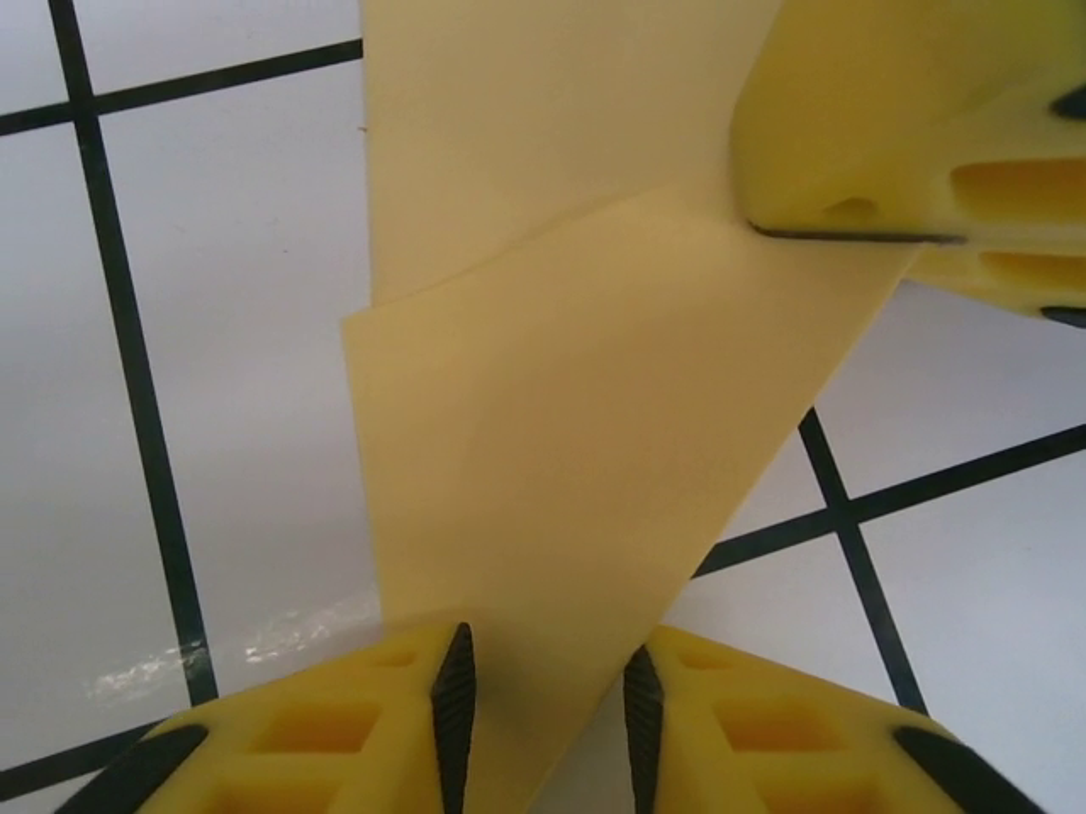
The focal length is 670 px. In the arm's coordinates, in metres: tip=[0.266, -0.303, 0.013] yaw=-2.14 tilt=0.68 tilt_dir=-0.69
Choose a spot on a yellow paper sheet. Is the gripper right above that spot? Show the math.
Yellow paper sheet: pixel (589, 356)
Where the gripper would land: (546, 650)
Gap right in the picture ~ 0.006 m
Gap up in the picture ~ 0.044 m
Picture right, in the arm's axes = (cos(yaw), sin(yaw)) = (cos(-2.14), sin(-2.14)) = (-0.539, -0.842)
Picture up, in the arm's axes = (-sin(yaw), cos(yaw)) = (0.842, -0.539)
Move = gap right * picture right + gap up * picture up = 0.006 * (-0.539, -0.842) + 0.044 * (0.842, -0.539) = (0.034, -0.029) m
New position = tip + move = (0.266, -0.303) + (0.034, -0.029) = (0.300, -0.332) m
Length of the move = sqrt(0.034**2 + (-0.029)**2) = 0.045 m
Lined up (within 0.02 m)? 0.045 >= 0.02, so no
